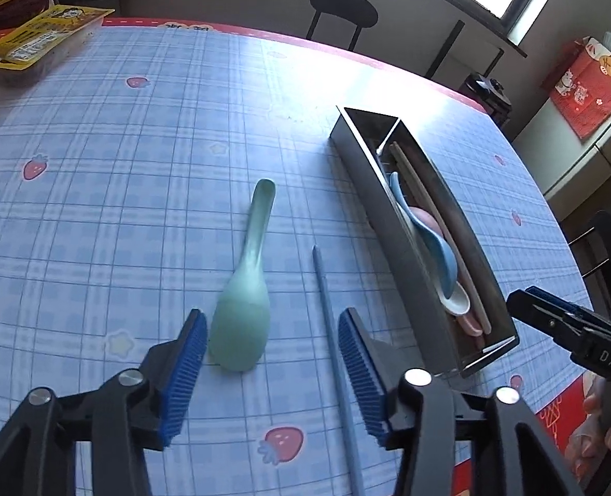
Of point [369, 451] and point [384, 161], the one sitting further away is point [384, 161].
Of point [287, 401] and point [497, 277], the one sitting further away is point [497, 277].
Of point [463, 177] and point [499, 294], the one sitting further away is point [463, 177].
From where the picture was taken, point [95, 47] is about 0.304 m away.
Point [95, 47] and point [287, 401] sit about 0.480 m from each other.
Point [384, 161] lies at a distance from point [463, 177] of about 0.150 m.
